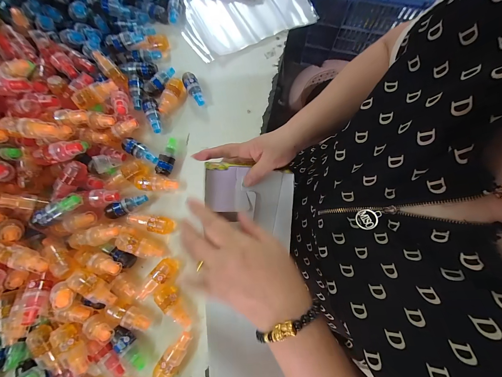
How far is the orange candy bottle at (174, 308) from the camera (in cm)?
37.4
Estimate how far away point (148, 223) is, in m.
0.393
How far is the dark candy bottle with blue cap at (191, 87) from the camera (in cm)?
47.2
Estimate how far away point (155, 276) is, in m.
0.370
